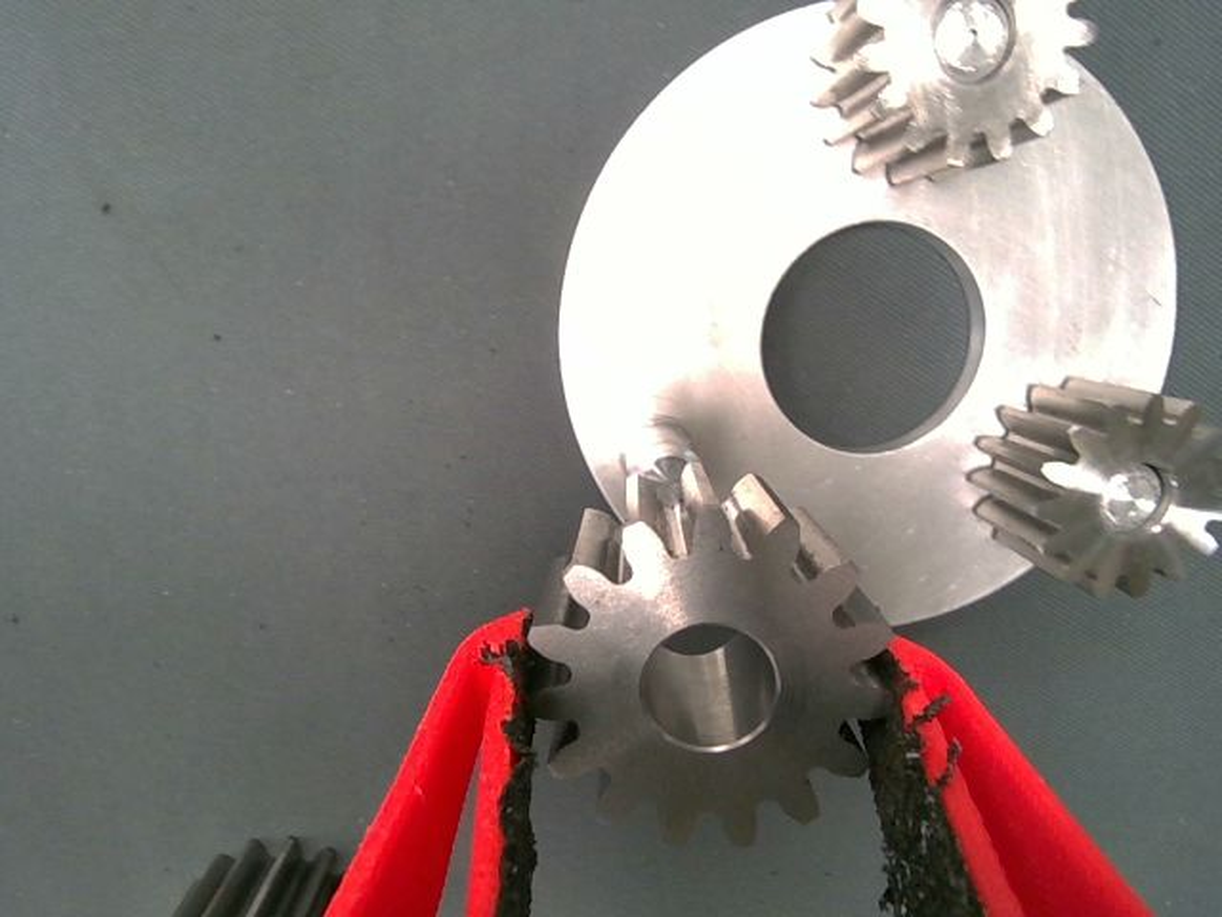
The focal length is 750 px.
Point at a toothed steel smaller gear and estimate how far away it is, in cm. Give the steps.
Location: (1100, 482)
Edge pixels: (1082, 584), (1116, 387)
Span in pixels = √((1116 - 1082)² + (584 - 387)²) = 200 px
Real span ≈ 4.1 cm
Depth = focal length × real span / span in pixels = 750 × 4.1 / 200 = 15.4 cm
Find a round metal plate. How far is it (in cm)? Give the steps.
Location: (722, 182)
Edge pixels: (592, 191), (1064, 378)
Span in pixels = √((1064 - 592)² + (378 - 191)²) = 508 px
Real span ≈ 11.6 cm
Depth = focal length × real span / span in pixels = 750 × 11.6 / 508 = 17.1 cm
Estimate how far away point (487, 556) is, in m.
0.18
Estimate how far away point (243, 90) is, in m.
0.15
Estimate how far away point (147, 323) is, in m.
0.16
